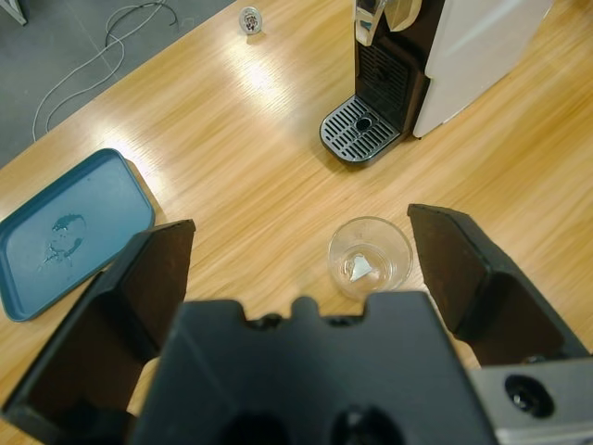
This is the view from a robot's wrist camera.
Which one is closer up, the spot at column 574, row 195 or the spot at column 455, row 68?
The spot at column 455, row 68.
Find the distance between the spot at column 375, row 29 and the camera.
0.218 m.
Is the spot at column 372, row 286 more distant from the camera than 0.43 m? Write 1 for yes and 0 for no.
0
